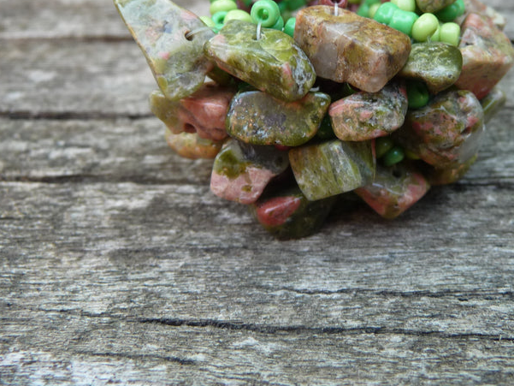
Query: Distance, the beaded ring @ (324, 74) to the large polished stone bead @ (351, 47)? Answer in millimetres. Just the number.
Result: 4
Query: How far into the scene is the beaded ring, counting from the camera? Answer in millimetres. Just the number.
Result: 83
